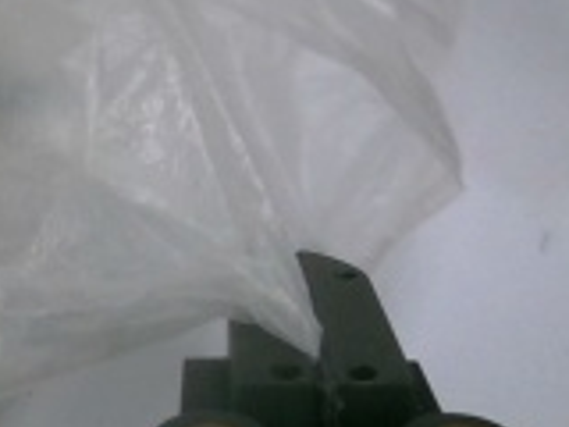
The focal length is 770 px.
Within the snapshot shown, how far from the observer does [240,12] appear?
169mm

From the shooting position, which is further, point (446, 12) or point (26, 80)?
point (446, 12)

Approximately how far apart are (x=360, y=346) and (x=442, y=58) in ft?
0.377

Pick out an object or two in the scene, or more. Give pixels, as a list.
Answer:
- film [300,279]

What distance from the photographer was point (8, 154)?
0.141 m

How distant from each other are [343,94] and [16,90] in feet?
0.219

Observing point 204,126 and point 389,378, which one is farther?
point 204,126

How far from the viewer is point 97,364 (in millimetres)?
118

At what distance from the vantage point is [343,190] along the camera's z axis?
14.8cm

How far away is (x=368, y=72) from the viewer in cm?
17.1

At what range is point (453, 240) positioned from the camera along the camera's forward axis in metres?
0.161

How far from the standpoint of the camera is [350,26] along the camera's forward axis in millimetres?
177

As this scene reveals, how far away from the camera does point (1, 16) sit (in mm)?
162

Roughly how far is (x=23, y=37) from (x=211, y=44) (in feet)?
0.130

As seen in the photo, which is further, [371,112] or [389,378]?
[371,112]

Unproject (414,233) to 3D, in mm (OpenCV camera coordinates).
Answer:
(26, 4, 158)

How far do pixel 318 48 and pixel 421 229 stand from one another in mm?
45

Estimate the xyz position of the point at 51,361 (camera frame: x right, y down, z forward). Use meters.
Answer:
(-0.036, 0.023, 0.115)
